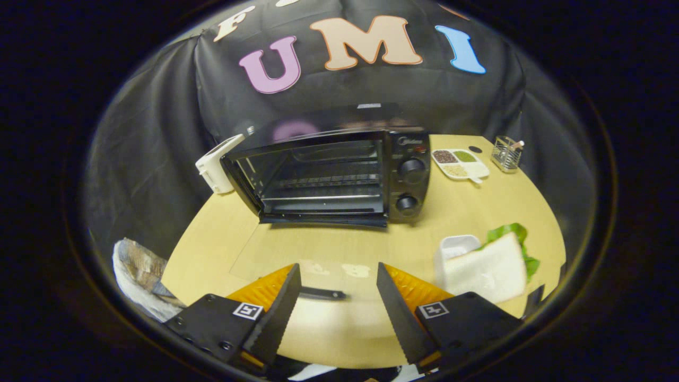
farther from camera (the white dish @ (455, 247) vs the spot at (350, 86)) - The spot at (350, 86)
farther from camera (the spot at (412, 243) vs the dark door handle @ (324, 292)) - The spot at (412, 243)
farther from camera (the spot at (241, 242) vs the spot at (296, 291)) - The spot at (241, 242)
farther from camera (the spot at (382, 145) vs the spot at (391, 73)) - The spot at (391, 73)
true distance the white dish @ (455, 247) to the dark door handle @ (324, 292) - 9 inches
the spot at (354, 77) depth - 19 inches
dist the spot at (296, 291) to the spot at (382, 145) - 8 inches
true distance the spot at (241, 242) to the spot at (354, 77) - 28 inches
